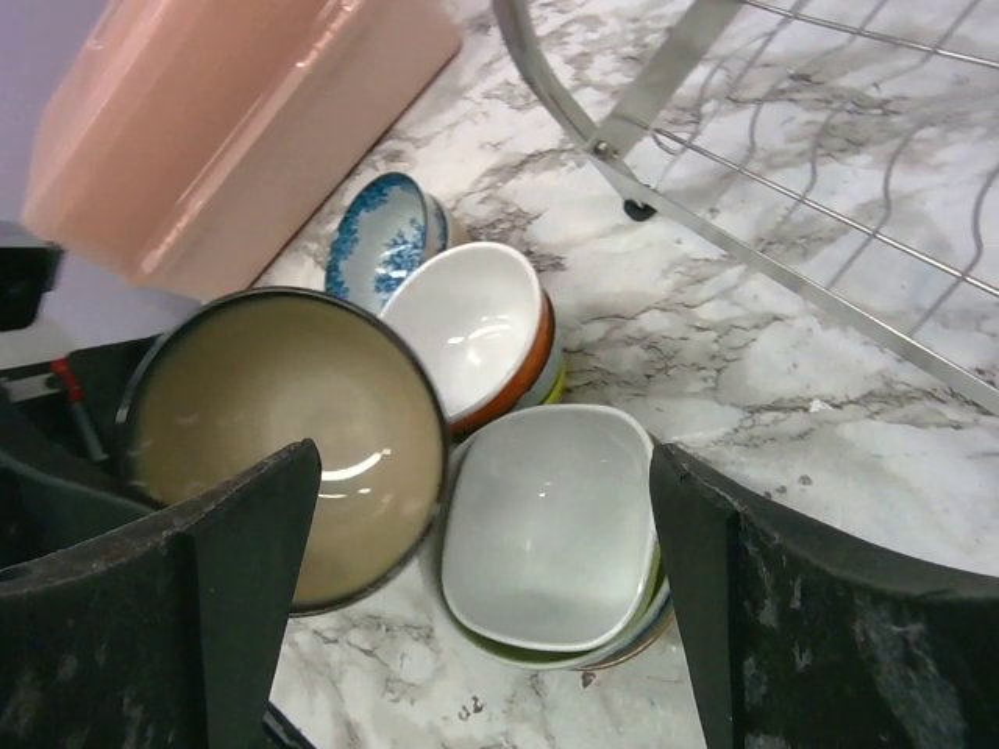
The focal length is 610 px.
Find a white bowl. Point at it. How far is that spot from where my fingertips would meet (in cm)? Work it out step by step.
Where the fingertips would meet: at (480, 459), depth ~ 14.9 cm
White bowl: at (550, 539), depth ~ 30.0 cm
Forward = object depth - fingertip depth = 30.0 - 14.9 = 15.1 cm
Right of the fingertips ~ 2.8 cm
Down from the fingertips ~ 5.9 cm
Total distance = sqrt(forward**2 + right**2 + down**2) = sqrt(15.1**2 + 2.8**2 + 5.9**2) = 16.5 cm
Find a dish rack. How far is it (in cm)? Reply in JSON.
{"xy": [814, 133], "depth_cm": 34.2}
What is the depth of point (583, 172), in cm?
44.1
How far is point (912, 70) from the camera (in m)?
0.319
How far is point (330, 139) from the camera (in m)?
0.588
